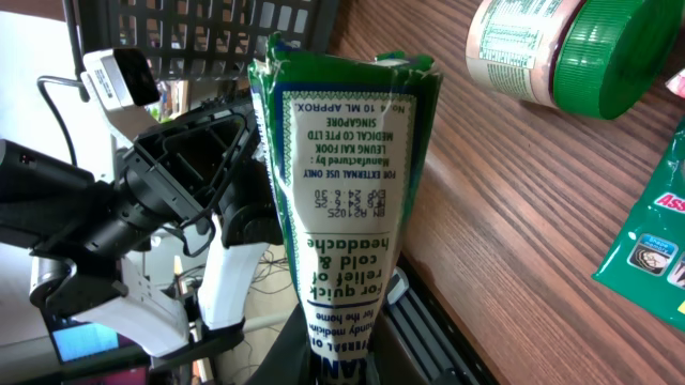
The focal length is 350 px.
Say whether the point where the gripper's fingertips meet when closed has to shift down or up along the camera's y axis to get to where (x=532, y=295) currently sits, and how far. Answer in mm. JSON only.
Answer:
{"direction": "down", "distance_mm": 43}

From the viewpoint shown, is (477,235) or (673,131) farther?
(477,235)

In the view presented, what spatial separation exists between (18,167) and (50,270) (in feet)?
0.318

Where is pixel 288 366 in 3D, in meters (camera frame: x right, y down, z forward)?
(-0.009, 0.031, 0.061)

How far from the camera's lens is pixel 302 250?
68 millimetres

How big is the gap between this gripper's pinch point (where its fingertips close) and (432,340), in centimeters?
26.3

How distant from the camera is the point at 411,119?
6.3 centimetres

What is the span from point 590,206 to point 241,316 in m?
0.416

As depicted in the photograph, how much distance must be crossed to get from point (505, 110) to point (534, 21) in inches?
3.71

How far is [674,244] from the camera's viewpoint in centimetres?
17.6

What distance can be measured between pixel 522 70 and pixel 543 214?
4.33 inches

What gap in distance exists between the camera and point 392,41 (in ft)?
1.183

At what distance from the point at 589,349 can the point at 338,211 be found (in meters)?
0.252

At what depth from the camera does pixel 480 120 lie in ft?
0.926

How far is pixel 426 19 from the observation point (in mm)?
320

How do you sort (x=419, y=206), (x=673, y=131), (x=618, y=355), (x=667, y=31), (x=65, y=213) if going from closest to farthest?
(x=667, y=31), (x=673, y=131), (x=618, y=355), (x=65, y=213), (x=419, y=206)

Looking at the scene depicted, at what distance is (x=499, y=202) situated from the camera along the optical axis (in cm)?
27.3

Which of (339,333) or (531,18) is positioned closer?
(339,333)

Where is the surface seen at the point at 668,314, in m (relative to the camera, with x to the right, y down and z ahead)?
(0.172, 0.065, 0.180)

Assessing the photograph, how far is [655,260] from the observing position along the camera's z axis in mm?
183

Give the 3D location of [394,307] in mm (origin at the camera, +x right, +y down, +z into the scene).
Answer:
(57, 120, 358)

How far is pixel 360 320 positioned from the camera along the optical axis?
69 millimetres

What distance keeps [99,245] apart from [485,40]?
32.9 centimetres

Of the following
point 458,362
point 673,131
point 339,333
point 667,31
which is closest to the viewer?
point 339,333

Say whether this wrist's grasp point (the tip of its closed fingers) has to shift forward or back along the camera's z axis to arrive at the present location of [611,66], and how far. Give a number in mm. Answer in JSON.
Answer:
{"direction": "forward", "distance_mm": 61}

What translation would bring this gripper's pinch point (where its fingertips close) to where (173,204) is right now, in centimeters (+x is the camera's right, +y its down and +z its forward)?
(-10.9, -2.6, 13.4)

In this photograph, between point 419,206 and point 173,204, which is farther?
point 419,206
